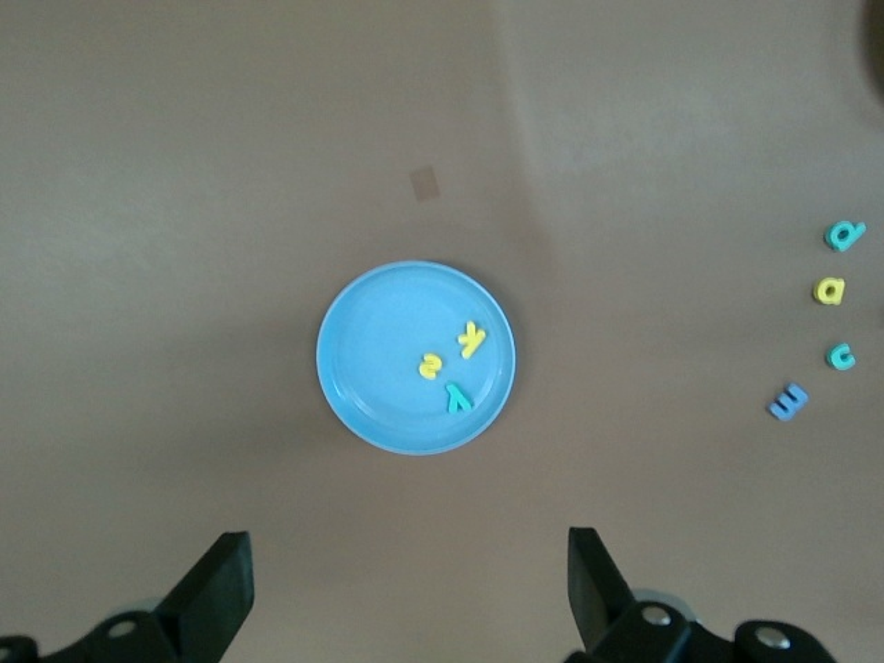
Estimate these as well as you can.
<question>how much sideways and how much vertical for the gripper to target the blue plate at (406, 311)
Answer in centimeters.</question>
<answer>Left by 3 cm; up by 6 cm.</answer>
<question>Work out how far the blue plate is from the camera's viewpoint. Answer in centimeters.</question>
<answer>~54 cm.</answer>
